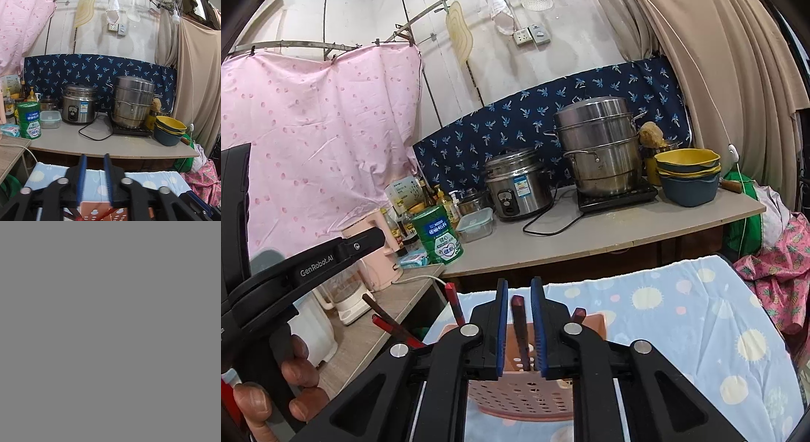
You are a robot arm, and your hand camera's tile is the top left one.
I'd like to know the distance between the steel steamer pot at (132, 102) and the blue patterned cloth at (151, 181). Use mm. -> Around 455 millimeters.
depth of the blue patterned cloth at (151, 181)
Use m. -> Close to 0.452 meters.
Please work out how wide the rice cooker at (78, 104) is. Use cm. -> Just about 22.5 centimeters.
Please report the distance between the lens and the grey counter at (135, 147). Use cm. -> 66.8 centimeters.
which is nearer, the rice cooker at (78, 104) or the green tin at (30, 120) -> Should be the green tin.
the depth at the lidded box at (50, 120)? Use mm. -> 730 millimeters or so.
